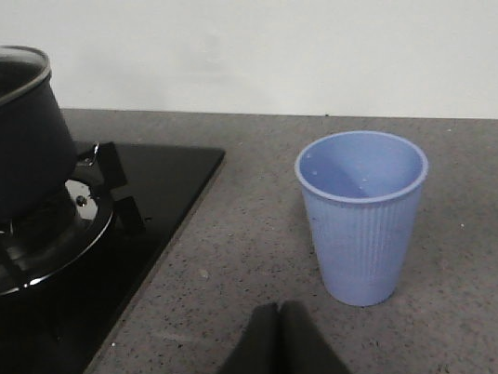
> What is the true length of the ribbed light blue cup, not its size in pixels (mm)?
118
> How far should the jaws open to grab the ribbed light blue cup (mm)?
70
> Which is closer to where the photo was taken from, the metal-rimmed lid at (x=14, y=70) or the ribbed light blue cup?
ribbed light blue cup
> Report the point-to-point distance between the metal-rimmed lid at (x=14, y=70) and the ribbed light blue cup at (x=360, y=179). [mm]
306
